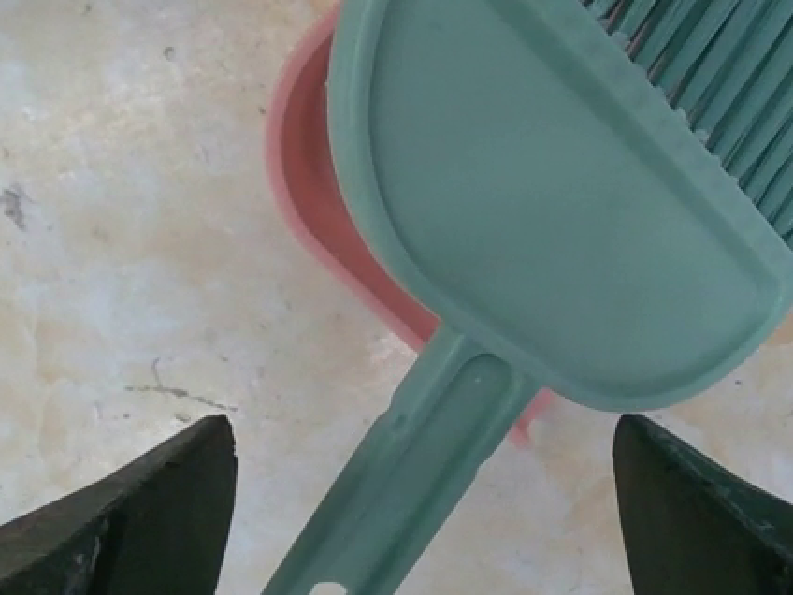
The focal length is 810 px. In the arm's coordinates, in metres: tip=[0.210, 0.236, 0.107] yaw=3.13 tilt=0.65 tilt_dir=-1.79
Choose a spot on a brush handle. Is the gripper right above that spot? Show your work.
Brush handle: pixel (464, 393)
Going straight down, the gripper lands at: (424, 431)
Gap right in the image ≈ 0.004 m
Gap up in the image ≈ 0.012 m
Image right, in the arm's axes = (cos(yaw), sin(yaw)) = (cos(3.13), sin(3.13)) = (-1.000, 0.012)
Image up, in the arm's axes = (-sin(yaw), cos(yaw)) = (-0.012, -1.000)
Move = gap right × image right + gap up × image up = 0.004 × (-1.000, 0.012) + 0.012 × (-0.012, -1.000) = (-0.004, -0.012) m
Target = tip + move = (0.210, 0.236) + (-0.004, -0.012) = (0.206, 0.224) m
Length of the move = √((-0.004)² + (-0.012)²) = 0.013 m
Lined up (within 0.02 m)? 0.013 < 0.02, so yes
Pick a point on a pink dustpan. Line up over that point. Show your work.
Pink dustpan: pixel (298, 131)
Going straight down, the gripper lands at: (424, 431)
Gap right in the image ≈ -0.023 m
Gap up in the image ≈ 0.054 m
Image right, in the arm's axes = (cos(yaw), sin(yaw)) = (cos(3.13), sin(3.13)) = (-1.000, 0.012)
Image up, in the arm's axes = (-sin(yaw), cos(yaw)) = (-0.012, -1.000)
Move = gap right × image right + gap up × image up = -0.023 × (-1.000, 0.012) + 0.054 × (-0.012, -1.000) = (0.022, -0.054) m
Target = tip + move = (0.210, 0.236) + (0.022, -0.054) = (0.232, 0.182) m
Length of the move = √(0.022² + (-0.054)²) = 0.058 m
Already lined up (within 0.02 m)? 0.058 ≥ 0.02, so no
